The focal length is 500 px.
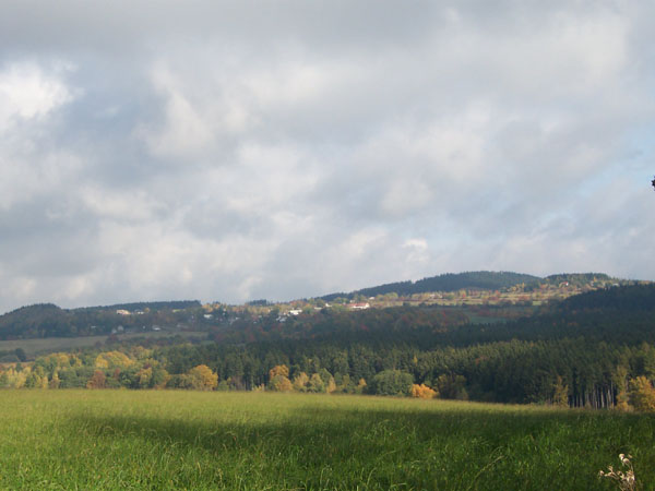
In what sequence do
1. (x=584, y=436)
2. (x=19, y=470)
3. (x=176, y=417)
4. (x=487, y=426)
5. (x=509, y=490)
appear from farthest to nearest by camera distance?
(x=176, y=417), (x=487, y=426), (x=584, y=436), (x=19, y=470), (x=509, y=490)

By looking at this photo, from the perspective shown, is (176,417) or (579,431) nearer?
(579,431)

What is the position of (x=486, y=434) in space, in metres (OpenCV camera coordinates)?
(4.11, 4.90, 12.98)

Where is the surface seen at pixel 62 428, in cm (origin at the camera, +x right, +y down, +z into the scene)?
(-917, 634, 1741)

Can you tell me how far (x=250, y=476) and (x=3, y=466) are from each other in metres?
6.13

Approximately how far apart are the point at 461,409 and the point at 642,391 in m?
66.6

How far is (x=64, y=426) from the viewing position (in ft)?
59.3

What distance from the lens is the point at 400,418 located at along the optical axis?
1798cm

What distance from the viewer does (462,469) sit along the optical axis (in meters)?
9.31

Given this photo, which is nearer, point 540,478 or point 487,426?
point 540,478

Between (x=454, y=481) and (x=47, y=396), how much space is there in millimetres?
44640

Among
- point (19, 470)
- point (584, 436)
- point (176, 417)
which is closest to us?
point (19, 470)

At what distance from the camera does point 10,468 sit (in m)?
10.9

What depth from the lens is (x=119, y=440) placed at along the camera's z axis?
1334 centimetres

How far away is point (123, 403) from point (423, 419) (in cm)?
2584

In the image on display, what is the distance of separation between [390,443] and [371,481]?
278 centimetres

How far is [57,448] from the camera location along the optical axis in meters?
13.0

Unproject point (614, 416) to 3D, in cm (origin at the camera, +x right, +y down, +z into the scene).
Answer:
(980, 584, 1719)

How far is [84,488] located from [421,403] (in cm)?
4161

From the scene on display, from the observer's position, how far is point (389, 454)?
10320 mm

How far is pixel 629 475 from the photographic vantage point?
7.06 meters

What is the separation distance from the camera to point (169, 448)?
1180cm
